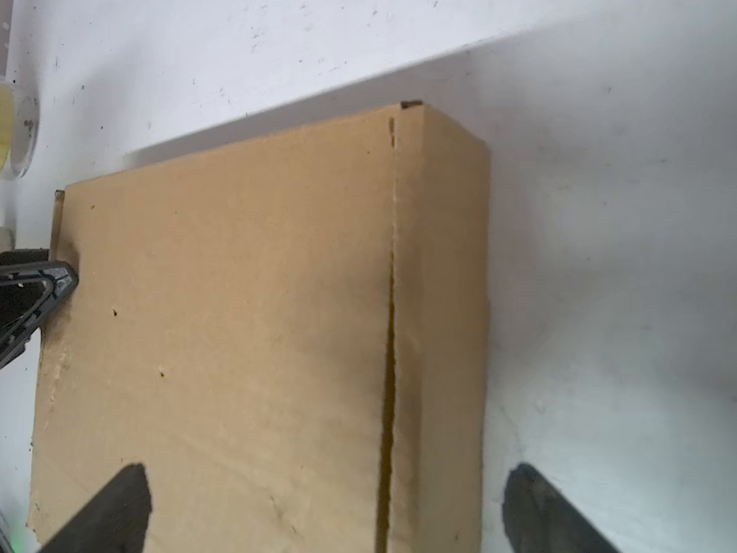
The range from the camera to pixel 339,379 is 12.7 cm.
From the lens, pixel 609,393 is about 13.6 cm away.
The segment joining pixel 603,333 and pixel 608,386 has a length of 1.4 cm.
